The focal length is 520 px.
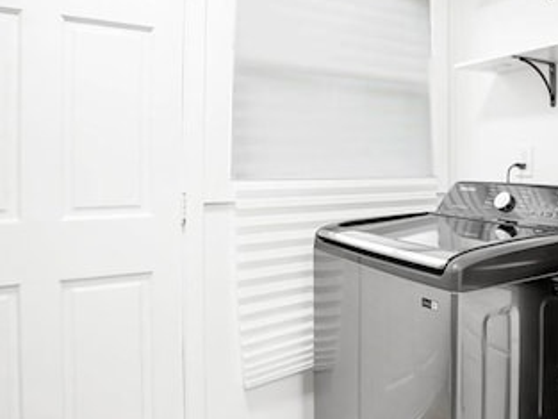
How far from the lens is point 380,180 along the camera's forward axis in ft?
7.23

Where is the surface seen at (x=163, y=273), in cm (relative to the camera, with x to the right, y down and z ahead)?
(-38, 21, 188)

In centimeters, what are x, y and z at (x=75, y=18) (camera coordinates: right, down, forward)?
(-61, -60, 173)

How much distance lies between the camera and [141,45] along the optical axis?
181cm

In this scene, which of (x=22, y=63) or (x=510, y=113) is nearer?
(x=22, y=63)

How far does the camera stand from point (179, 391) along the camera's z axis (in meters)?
1.92

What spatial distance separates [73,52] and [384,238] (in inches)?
44.3

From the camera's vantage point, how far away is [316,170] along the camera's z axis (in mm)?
2129

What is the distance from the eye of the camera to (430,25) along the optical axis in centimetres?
230

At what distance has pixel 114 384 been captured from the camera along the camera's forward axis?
185 centimetres

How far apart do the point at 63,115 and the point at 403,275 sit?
115cm

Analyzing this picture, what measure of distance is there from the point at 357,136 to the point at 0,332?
55.6 inches

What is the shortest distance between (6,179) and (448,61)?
1814 mm

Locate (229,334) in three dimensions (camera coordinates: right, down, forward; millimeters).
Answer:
(-165, 451, 1976)

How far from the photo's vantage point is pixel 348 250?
1.62 m

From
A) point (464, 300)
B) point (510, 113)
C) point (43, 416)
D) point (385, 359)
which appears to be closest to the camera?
point (464, 300)

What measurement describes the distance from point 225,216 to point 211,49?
596 mm

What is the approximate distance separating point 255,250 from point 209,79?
25.0 inches

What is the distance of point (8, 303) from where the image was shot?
173 centimetres

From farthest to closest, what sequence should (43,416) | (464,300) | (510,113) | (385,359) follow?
(510,113) → (43,416) → (385,359) → (464,300)

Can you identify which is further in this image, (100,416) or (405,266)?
(100,416)

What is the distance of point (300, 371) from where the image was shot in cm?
209

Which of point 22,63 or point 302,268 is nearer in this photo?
point 22,63
